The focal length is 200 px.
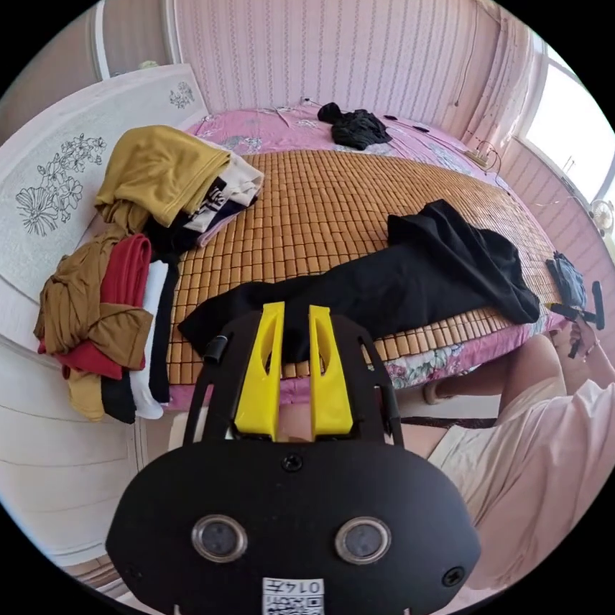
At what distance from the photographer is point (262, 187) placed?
60.8 centimetres

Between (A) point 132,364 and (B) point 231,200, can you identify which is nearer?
(A) point 132,364

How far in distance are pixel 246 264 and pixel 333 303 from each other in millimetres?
233

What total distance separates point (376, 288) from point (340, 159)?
0.688 m

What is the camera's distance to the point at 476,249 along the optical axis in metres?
0.455

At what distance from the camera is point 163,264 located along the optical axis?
14.91 inches

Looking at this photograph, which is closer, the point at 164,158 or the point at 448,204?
the point at 164,158

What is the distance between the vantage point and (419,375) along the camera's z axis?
394 millimetres

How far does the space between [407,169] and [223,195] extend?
0.836 metres

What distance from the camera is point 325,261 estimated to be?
469 mm

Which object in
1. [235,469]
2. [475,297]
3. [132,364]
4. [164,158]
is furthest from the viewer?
[475,297]

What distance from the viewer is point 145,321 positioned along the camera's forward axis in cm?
28.9

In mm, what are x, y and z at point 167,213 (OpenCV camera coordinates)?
(-275, -185, 313)

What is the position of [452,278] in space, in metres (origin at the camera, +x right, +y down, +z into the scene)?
(0.369, -0.071, 0.435)

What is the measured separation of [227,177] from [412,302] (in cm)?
53.0

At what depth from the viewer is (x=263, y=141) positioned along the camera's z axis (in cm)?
82.5

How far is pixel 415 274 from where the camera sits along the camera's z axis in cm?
42.1

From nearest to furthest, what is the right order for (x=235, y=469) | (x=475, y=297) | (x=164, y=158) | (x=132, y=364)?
1. (x=235, y=469)
2. (x=132, y=364)
3. (x=164, y=158)
4. (x=475, y=297)

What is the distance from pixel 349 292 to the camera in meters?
0.387

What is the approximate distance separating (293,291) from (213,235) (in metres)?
0.283

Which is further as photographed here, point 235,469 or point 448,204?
point 448,204

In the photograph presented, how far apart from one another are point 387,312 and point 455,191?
841 mm

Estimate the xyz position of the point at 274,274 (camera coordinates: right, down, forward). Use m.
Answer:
(-0.076, -0.076, 0.455)
